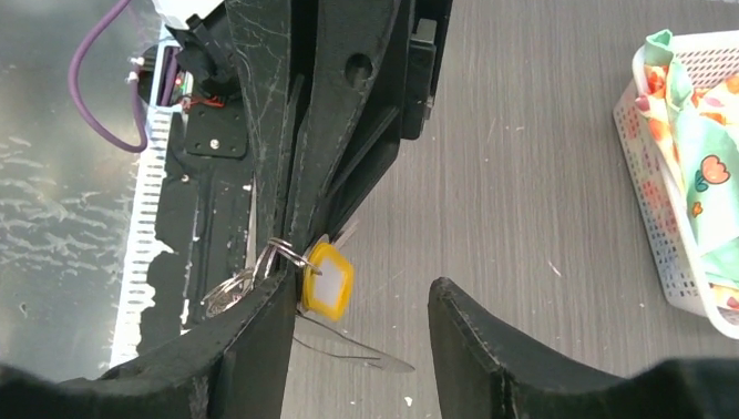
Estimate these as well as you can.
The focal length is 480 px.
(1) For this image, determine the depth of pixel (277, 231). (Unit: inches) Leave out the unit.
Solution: 6.0
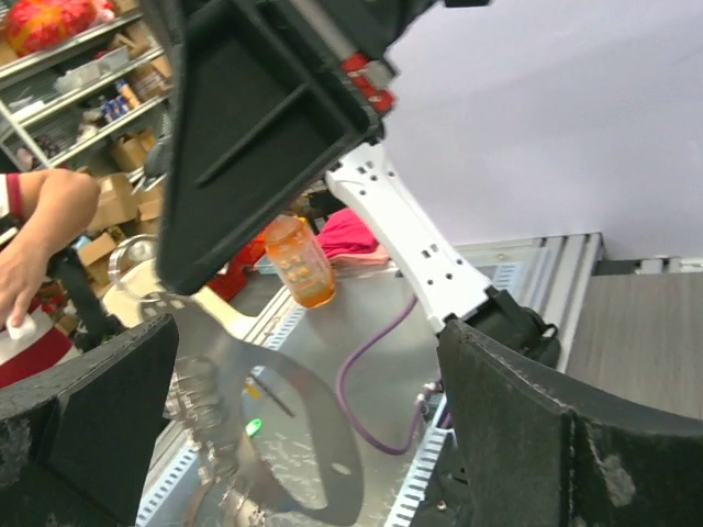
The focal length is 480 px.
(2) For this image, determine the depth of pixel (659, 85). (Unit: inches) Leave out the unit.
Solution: 21.7
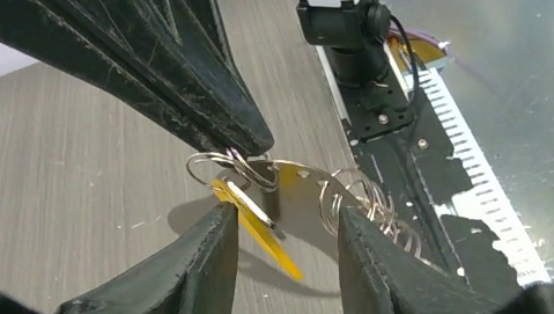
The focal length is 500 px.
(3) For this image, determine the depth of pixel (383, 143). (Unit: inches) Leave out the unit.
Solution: 22.0
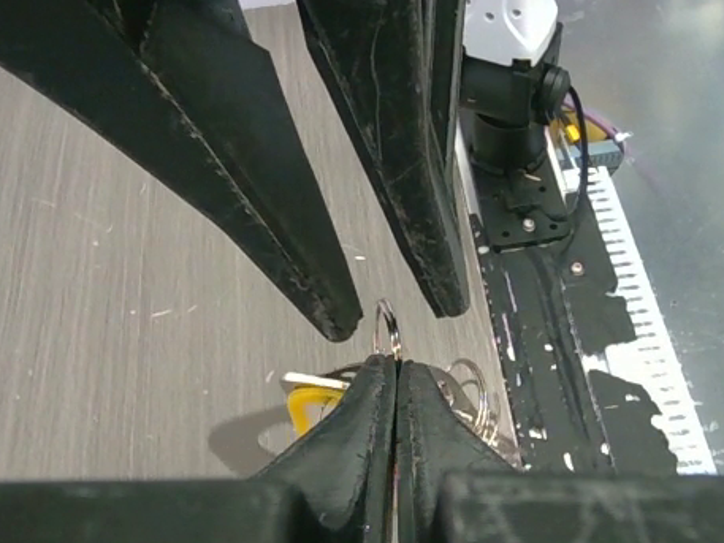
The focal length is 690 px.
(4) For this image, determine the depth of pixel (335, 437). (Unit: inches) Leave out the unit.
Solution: 3.8
